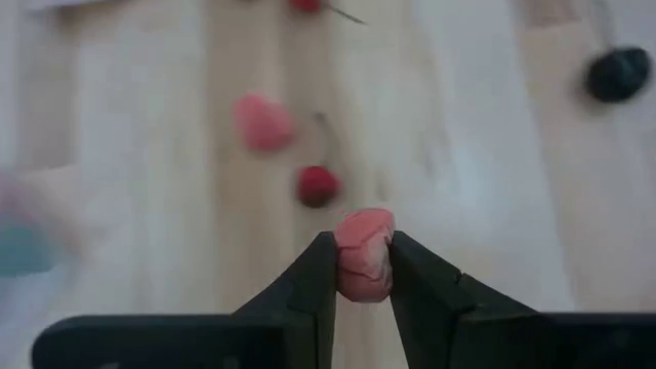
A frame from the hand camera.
<question>The red cherry located at (318,186): how wide? Roughly is fine.</question>
<answer>~2 cm.</answer>
<question>How far from the camera would you say the red cherry located at (318,186) is? Roughly is fine.</question>
<answer>~16 cm.</answer>
